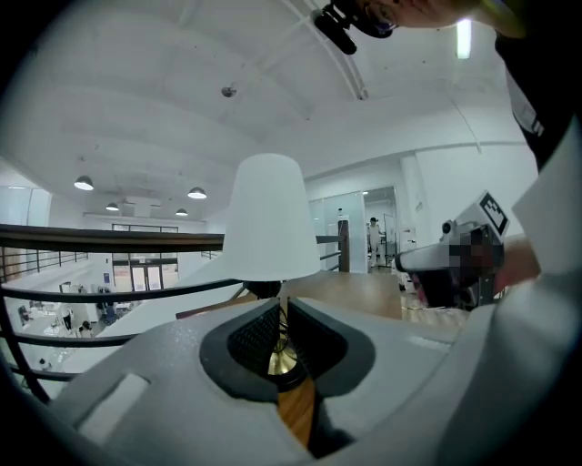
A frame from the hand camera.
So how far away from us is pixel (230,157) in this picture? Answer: Approximately 3.92 meters
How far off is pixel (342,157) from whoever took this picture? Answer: Approximately 2.13 meters
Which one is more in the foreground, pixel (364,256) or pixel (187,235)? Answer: Pixel (187,235)
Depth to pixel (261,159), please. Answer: Approximately 0.19 meters
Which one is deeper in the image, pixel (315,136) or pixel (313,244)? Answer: Pixel (315,136)
